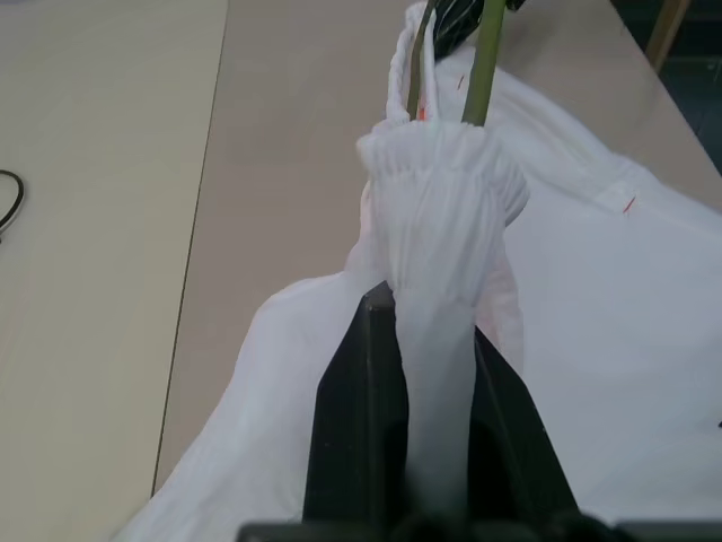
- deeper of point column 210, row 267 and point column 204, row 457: point column 210, row 267
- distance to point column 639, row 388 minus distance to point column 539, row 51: -14cm
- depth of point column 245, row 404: 22cm
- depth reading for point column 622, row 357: 23cm
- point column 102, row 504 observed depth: 25cm
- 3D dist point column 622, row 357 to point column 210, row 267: 27cm
